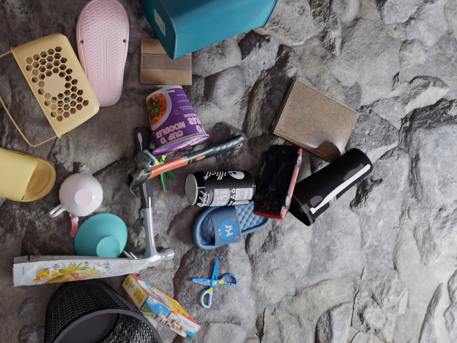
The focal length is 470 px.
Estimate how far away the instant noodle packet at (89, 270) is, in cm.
95.6
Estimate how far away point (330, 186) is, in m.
1.080
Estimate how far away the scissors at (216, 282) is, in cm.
113.2
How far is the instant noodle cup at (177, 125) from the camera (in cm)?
99.0
